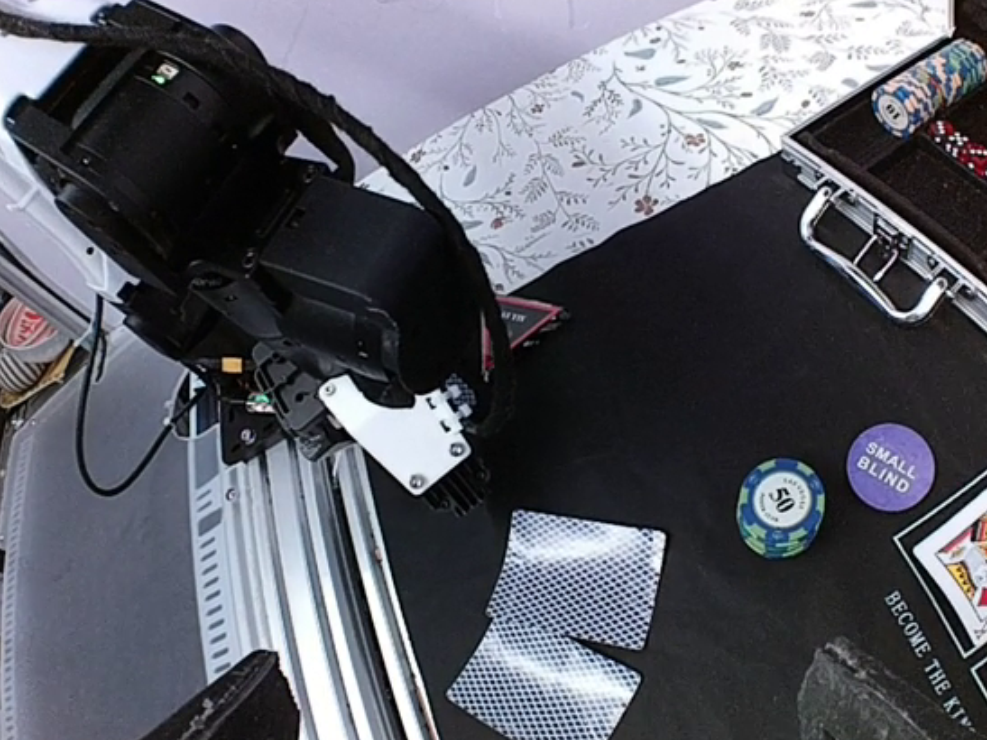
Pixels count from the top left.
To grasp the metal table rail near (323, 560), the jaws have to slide left.
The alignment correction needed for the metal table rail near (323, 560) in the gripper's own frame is 14.0 cm to the left and 17.7 cm down.
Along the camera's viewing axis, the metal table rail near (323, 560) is 36.7 cm out.
